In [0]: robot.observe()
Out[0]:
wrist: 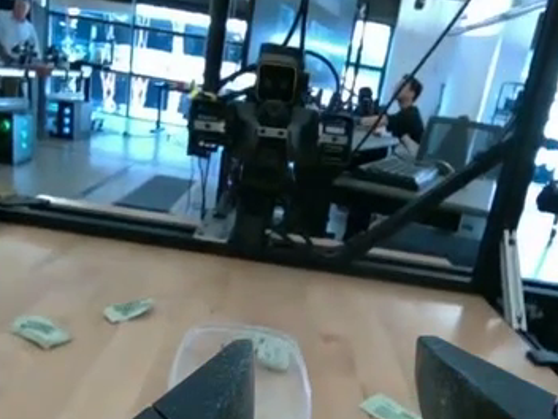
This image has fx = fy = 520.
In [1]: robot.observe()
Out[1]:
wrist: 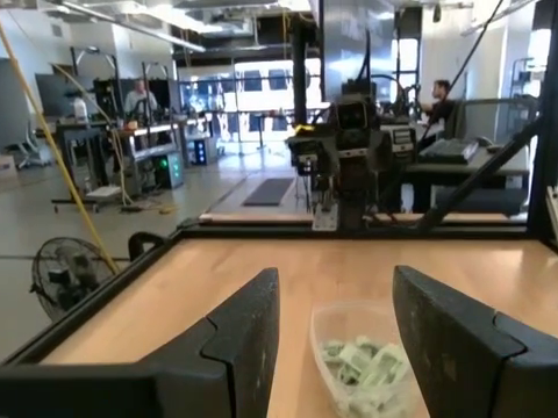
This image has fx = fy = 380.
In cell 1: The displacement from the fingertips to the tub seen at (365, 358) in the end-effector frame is 5.6 centimeters to the right, 21.5 centimeters down and 21.2 centimeters forward.
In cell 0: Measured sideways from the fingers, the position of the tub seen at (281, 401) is 1.4 centimeters to the left.
